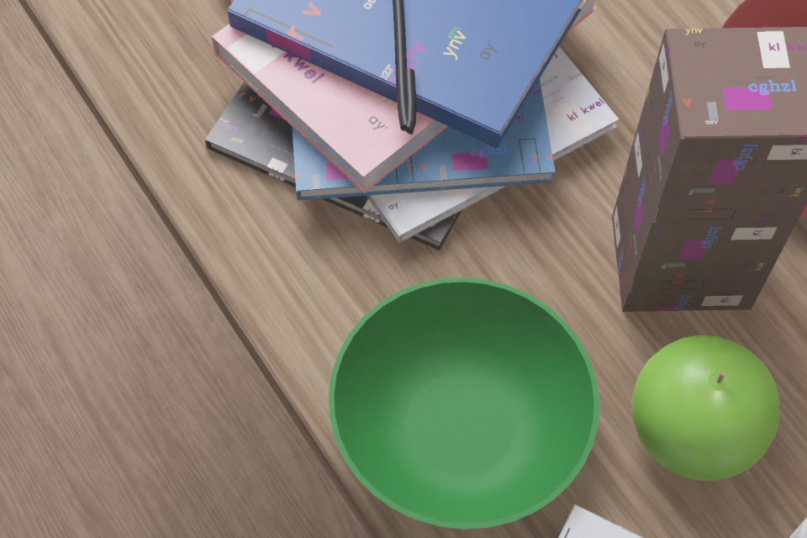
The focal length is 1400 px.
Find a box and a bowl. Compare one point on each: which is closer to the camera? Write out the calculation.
Box: at (714, 170), depth: about 68.6 cm
Bowl: at (464, 403), depth: about 79.2 cm
Depths: 68.6 < 79.2
Closer to the camera: box
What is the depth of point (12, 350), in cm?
183.7
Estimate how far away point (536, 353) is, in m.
0.790
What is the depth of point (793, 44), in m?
0.685
